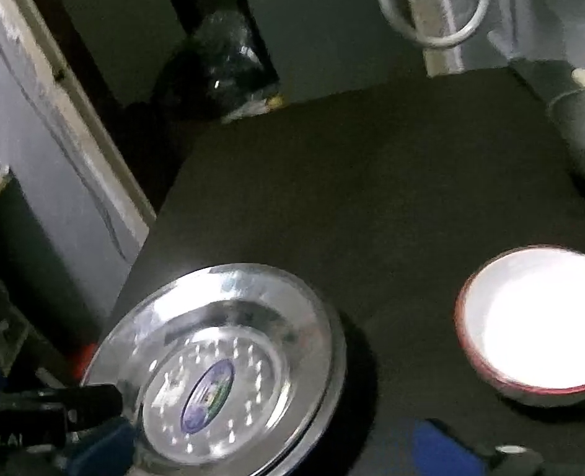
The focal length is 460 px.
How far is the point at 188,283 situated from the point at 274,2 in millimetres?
978

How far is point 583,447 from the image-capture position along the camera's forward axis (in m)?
0.17

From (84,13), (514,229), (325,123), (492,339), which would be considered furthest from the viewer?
(84,13)

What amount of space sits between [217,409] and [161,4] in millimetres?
2007

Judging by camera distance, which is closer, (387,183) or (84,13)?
(387,183)

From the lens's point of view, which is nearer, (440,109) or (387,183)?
(387,183)

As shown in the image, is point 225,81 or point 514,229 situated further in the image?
point 225,81

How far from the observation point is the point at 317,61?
1.14 metres

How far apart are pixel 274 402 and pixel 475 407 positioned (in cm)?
10.3

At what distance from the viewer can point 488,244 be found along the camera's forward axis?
0.941 ft

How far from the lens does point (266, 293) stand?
0.27 metres

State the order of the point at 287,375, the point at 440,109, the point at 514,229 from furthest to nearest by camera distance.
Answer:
1. the point at 440,109
2. the point at 514,229
3. the point at 287,375

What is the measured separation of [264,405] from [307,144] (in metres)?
0.31

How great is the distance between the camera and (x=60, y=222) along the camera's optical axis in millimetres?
1045

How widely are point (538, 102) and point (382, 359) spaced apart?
0.34 m

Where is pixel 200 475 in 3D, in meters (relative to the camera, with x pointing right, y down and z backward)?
(-0.046, 0.116, -0.202)

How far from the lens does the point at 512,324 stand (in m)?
0.20

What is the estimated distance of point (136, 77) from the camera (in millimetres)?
1720

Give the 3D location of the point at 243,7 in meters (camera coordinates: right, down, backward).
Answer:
(-0.195, -0.987, -1.771)

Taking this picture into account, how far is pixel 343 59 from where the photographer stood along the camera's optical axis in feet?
3.71

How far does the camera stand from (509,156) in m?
0.36

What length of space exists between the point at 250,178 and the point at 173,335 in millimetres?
214

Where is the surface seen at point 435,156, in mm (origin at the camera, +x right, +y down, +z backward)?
(125, -74, -388)
